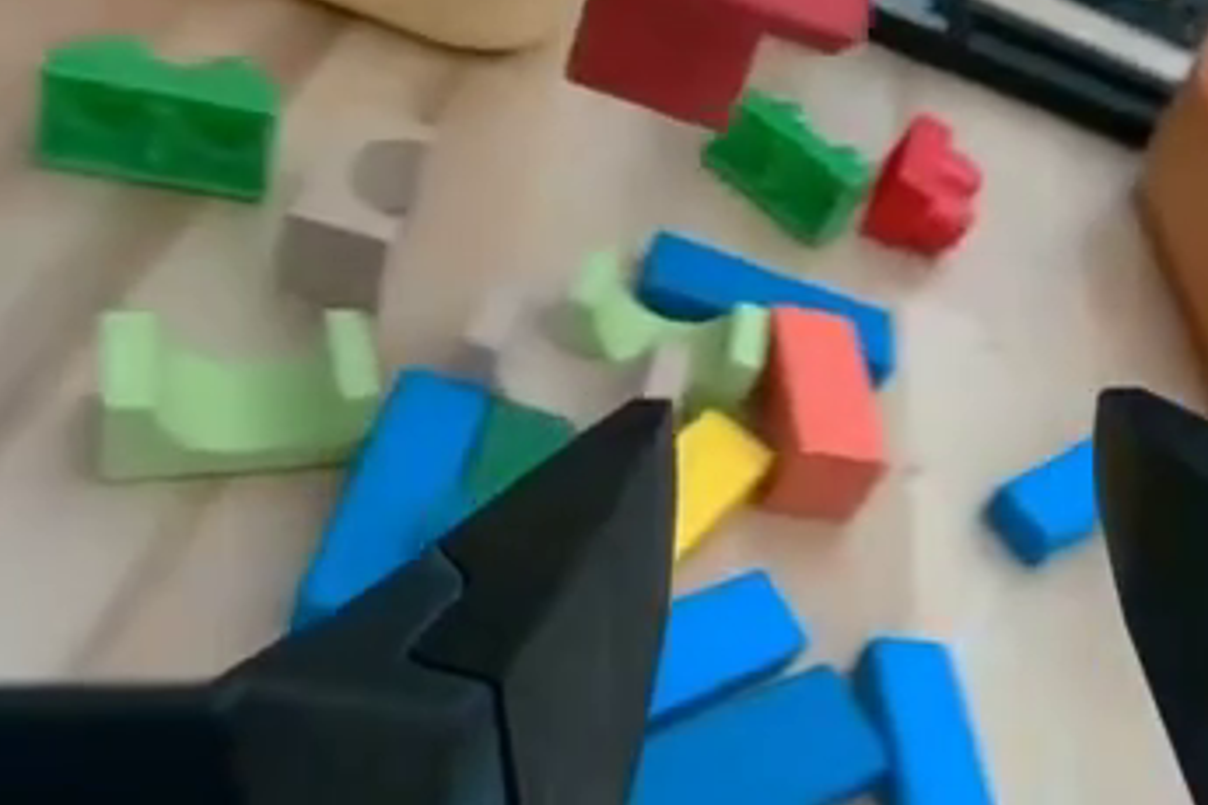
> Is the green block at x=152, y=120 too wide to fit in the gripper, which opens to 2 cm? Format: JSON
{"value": true}
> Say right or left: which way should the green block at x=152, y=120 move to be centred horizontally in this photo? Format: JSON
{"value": "right"}
